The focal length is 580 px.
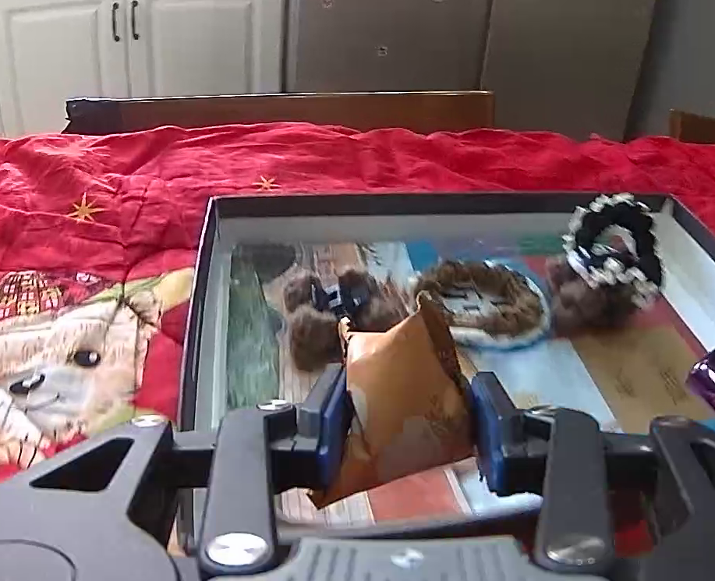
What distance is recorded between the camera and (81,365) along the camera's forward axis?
269 millimetres

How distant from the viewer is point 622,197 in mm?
301

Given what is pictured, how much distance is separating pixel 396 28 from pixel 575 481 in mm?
1295

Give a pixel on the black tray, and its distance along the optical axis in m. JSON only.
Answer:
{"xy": [194, 309], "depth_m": 0.259}

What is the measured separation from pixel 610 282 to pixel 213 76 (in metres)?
1.526

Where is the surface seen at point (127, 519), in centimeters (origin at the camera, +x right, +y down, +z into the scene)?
(-3.1, 3.0, 6.8)

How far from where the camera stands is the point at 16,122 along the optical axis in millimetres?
1531

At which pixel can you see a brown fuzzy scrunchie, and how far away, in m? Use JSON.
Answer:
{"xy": [323, 305], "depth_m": 0.272}

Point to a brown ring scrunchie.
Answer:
(486, 301)

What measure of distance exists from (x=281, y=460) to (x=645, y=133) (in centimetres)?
164.2

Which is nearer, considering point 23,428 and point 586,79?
point 23,428

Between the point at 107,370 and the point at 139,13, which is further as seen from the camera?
the point at 139,13

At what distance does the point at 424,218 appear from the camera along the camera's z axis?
35.7 centimetres

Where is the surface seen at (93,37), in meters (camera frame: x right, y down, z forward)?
(-0.773, -0.700, 1.423)

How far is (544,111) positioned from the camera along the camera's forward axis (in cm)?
137.9

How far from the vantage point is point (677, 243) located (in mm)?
366

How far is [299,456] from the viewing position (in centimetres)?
10.5

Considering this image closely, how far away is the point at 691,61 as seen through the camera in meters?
1.221

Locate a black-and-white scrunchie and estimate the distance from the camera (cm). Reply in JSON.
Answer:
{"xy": [611, 250], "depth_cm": 29.0}

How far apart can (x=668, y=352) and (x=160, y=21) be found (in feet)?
5.146

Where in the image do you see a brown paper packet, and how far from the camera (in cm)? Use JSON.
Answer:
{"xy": [405, 398], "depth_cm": 13.3}

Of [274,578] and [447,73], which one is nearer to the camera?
[274,578]
